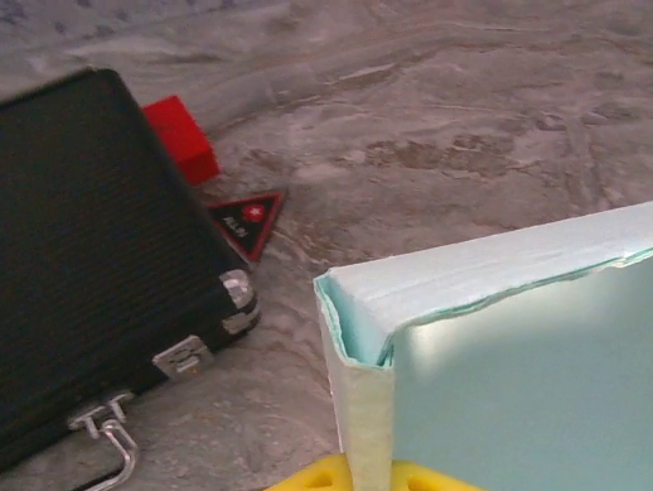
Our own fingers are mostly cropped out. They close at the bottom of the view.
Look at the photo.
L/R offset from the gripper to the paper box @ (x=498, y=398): 3 cm right.
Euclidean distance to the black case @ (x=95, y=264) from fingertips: 23 cm.
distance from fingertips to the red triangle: 28 cm.
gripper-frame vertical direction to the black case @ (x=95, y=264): Down.
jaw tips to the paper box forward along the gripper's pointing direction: 4 cm.
